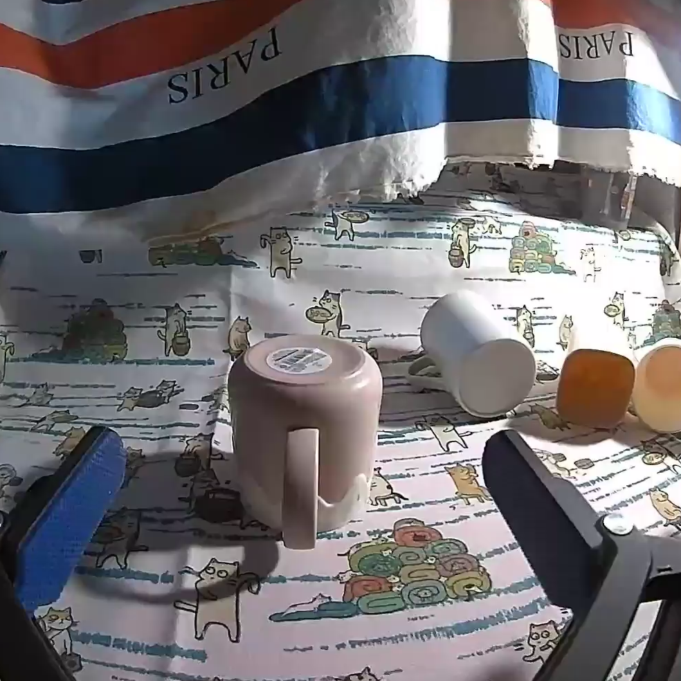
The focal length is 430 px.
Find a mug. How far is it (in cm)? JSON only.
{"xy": [304, 396], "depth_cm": 19.4}
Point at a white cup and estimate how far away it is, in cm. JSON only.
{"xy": [477, 358], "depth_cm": 30.6}
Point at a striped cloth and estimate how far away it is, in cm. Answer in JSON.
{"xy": [93, 43], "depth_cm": 33.5}
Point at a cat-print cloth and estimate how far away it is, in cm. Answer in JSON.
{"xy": [415, 621], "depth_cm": 15.3}
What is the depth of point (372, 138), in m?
0.31
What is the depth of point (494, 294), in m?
0.45
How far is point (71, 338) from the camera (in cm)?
40.3
